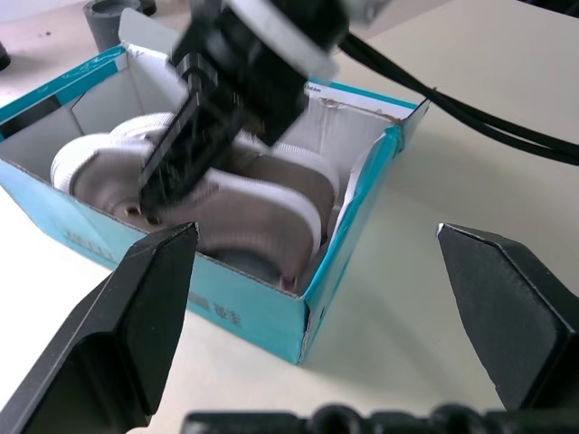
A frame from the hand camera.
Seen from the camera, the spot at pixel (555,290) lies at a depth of 2.5 in.
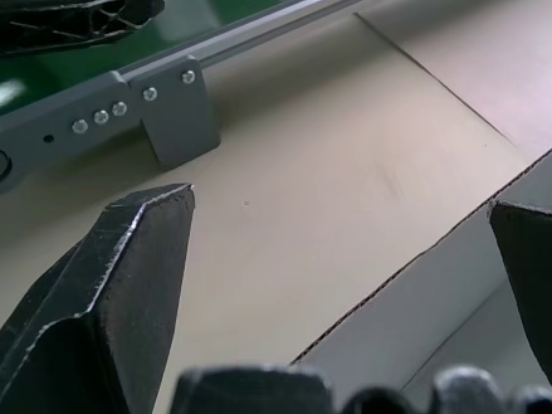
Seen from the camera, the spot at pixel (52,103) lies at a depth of 9.3 in.
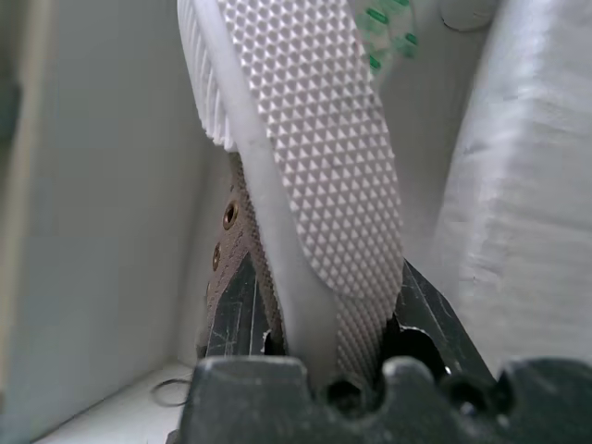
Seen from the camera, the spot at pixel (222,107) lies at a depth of 2.4 in.
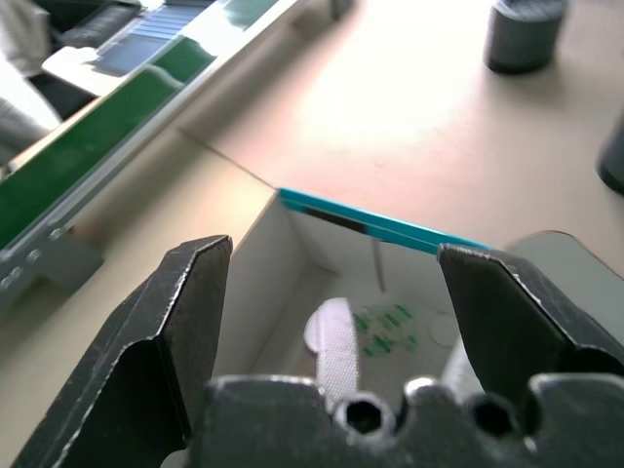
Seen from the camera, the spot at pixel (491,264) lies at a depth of 3.0 in.
